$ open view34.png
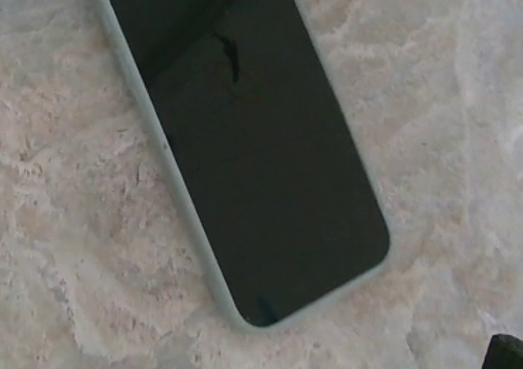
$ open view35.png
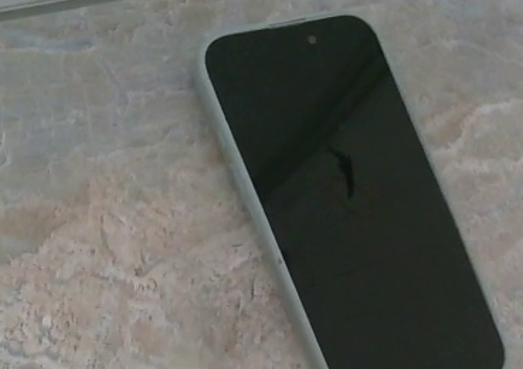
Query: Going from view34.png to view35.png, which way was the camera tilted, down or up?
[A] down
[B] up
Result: [B] up
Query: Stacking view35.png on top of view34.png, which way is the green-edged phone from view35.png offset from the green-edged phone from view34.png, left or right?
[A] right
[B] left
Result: [A] right
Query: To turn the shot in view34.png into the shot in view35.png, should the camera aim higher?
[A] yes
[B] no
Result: [A] yes
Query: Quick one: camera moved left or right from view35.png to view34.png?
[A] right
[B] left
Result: [A] right
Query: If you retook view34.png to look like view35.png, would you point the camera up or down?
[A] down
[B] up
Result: [B] up
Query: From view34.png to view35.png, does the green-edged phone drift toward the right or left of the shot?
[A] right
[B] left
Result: [A] right
